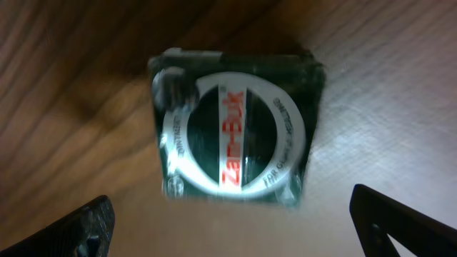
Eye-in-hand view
Is the teal packet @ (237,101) left or right of the gripper, and by how much?

The lateral shift required before the jaws line up with the teal packet is 0.4 centimetres to the right.

how far do I still have to push forward to be even with the teal packet

The forward offset of the teal packet from the gripper's fingertips along the gripper's pointing direction is 1.0 centimetres.

